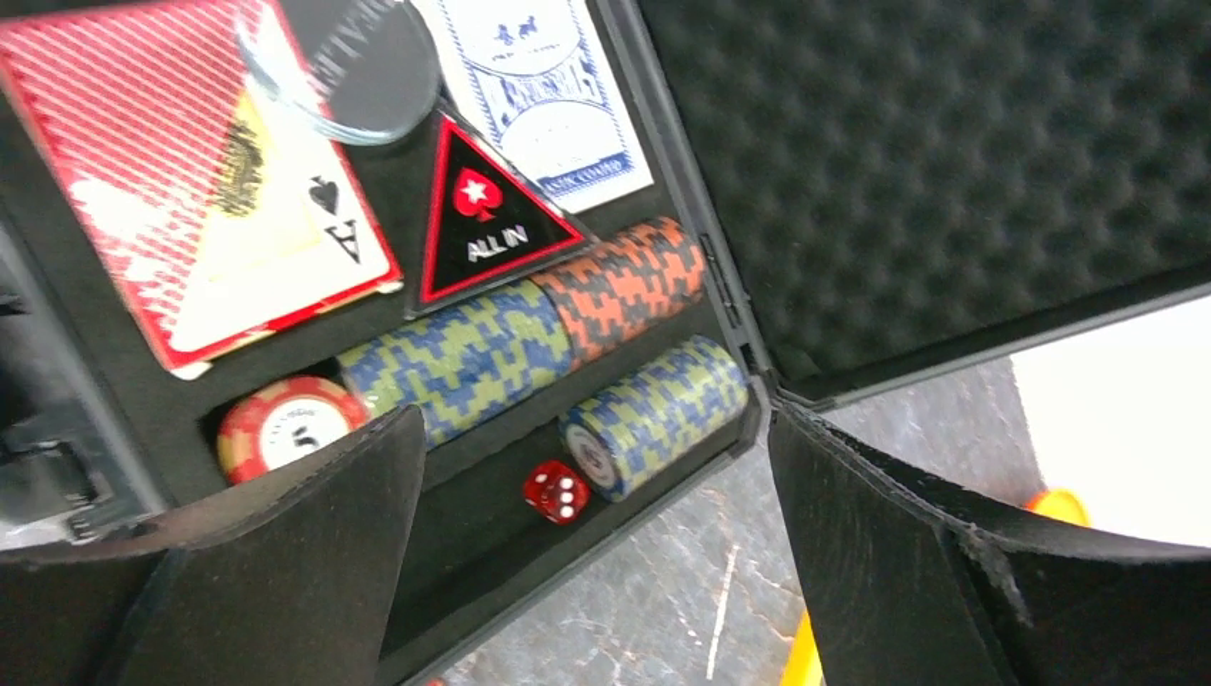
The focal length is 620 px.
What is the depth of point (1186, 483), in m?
0.42
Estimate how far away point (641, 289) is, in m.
0.22
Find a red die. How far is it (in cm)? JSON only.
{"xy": [557, 492], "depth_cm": 22.8}
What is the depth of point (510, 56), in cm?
21.2
